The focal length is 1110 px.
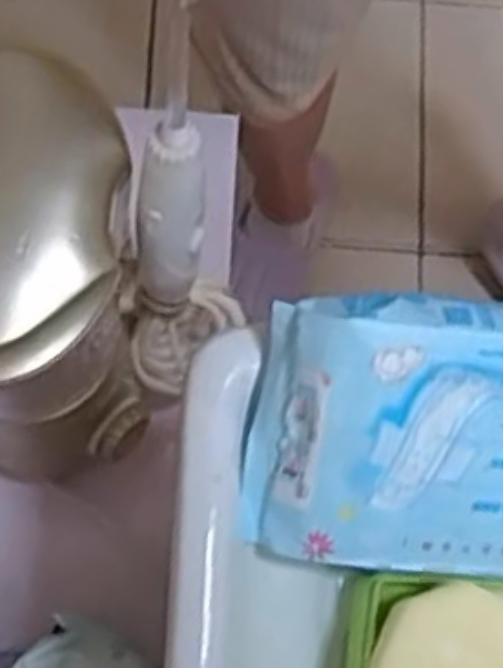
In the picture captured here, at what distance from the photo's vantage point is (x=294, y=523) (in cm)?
36.8

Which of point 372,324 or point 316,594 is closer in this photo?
point 372,324

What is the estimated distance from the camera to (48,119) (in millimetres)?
422

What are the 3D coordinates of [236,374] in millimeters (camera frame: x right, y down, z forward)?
(-5, 14, 378)

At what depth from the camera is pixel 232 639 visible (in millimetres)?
364

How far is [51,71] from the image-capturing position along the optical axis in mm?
422

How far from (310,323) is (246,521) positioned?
2.86 inches

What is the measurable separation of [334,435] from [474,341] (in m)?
0.05

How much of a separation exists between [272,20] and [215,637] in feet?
1.40

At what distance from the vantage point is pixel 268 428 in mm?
371

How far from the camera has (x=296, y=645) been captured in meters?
0.38

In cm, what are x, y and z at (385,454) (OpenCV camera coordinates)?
(4.3, 3.9, 35.9)

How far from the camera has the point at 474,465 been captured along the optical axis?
364 mm

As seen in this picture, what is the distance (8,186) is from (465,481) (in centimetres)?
20.0

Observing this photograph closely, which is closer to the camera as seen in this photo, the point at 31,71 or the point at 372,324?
the point at 372,324

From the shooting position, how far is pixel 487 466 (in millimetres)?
365

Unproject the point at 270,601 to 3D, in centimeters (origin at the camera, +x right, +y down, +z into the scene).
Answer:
(0.6, 9.2, 37.9)

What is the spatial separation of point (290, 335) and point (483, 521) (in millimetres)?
89

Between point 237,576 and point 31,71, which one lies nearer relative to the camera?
point 237,576

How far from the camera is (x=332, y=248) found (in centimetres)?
117.6

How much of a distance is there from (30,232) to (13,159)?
29mm
